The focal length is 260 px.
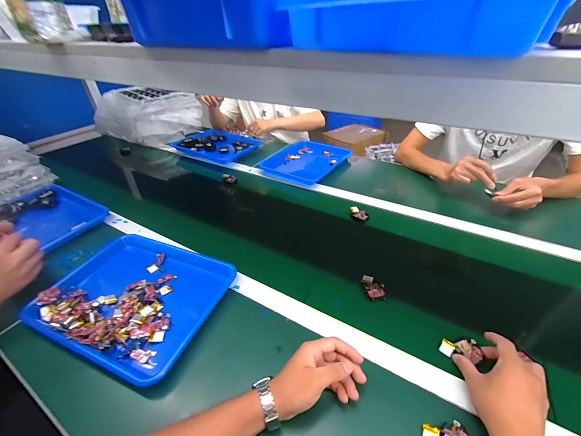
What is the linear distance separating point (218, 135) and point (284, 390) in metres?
1.06

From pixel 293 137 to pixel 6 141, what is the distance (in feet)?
3.39

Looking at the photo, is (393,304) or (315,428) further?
(393,304)

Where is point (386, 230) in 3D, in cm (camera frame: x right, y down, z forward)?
(25.5, 3.2, 69.9)

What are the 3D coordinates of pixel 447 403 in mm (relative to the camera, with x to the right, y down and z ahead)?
(219, 257, 365)

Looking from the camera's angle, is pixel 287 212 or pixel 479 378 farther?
pixel 287 212

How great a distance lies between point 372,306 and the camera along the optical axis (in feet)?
1.65

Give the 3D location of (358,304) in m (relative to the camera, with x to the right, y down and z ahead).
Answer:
(0.132, 0.167, 0.511)

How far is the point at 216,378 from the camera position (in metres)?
0.48

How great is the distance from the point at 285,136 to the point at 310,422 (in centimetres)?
116.3

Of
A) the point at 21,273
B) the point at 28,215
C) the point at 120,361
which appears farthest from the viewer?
the point at 28,215

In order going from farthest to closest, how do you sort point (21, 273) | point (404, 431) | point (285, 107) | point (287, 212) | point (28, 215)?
1. point (287, 212)
2. point (285, 107)
3. point (28, 215)
4. point (21, 273)
5. point (404, 431)

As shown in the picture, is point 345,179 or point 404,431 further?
point 345,179

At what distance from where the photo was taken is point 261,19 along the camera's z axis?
0.828 feet

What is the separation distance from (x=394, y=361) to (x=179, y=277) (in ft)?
1.45

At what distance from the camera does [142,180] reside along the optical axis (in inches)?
53.31

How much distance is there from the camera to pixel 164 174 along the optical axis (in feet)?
4.13

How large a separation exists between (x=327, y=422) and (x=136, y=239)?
0.56 m

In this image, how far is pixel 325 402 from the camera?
37.5 cm

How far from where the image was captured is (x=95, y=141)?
4.252 ft

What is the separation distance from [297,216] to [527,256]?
3.494 ft

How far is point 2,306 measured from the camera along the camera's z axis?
0.47m

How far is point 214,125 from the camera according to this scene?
1218mm
